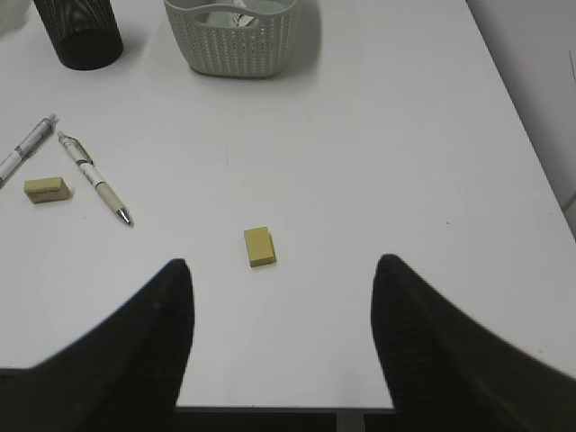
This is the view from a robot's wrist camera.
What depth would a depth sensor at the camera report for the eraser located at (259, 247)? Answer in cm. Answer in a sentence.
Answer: Its depth is about 37.5 centimeters.
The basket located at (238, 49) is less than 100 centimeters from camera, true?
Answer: yes
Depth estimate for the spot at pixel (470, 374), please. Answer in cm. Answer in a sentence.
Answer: It's roughly 6.9 centimeters from the lens.
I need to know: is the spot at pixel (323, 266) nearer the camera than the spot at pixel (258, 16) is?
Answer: yes
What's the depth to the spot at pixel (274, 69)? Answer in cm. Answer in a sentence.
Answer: The depth is 52.3 centimeters.
